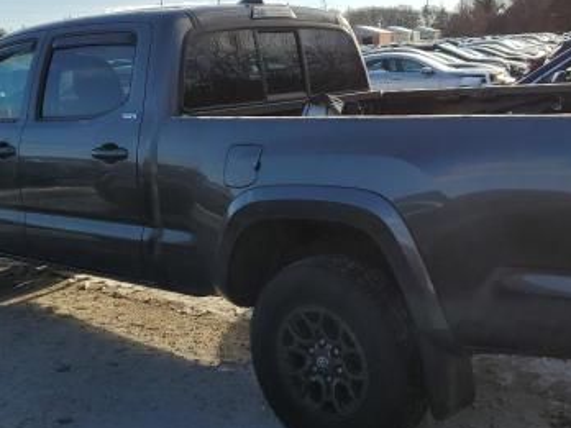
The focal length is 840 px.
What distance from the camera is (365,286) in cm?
340

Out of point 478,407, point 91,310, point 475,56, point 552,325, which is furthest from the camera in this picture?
point 475,56

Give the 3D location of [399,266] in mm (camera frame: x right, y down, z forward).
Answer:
(438, 201, 3229)

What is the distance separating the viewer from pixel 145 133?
4.17 m

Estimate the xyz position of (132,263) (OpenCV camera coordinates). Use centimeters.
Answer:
(-81, 26, 441)

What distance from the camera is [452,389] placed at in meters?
3.28

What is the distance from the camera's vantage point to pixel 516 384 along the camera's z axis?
4.34m

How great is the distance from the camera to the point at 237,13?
14.9 ft

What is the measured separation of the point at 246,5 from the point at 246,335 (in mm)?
2013

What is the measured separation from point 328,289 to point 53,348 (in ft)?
8.02

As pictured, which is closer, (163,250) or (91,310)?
(163,250)

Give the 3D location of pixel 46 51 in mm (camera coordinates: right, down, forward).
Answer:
(-1408, -958, 4908)

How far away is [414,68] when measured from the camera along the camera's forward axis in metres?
18.2

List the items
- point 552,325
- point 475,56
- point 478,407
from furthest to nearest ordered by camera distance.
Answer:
point 475,56 → point 478,407 → point 552,325

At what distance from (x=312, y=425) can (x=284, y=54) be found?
88.6 inches

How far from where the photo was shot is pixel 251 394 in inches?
173

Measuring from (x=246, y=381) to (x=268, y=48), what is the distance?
1.87 m

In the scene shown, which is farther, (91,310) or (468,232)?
(91,310)

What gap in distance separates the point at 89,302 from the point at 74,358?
3.72 ft

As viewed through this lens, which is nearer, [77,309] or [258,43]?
[258,43]

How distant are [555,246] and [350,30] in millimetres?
2947

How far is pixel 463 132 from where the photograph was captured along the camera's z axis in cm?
304

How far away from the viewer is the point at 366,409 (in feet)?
11.2
